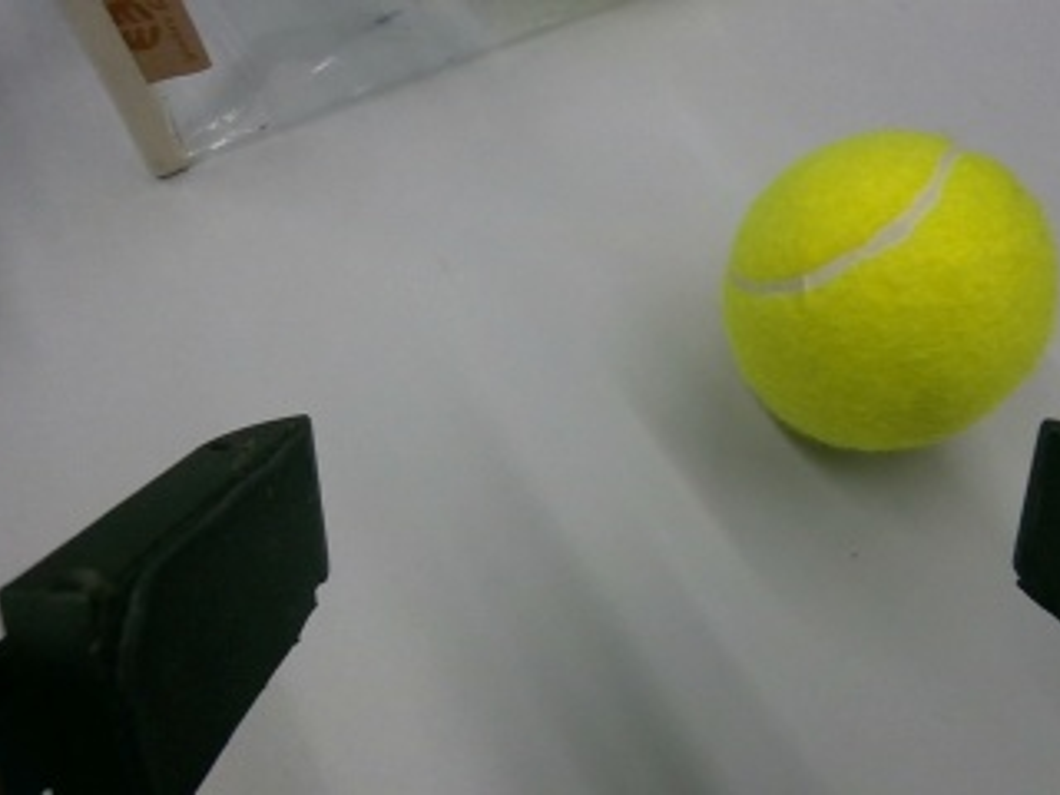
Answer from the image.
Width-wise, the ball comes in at six centimetres.
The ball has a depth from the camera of twelve centimetres.
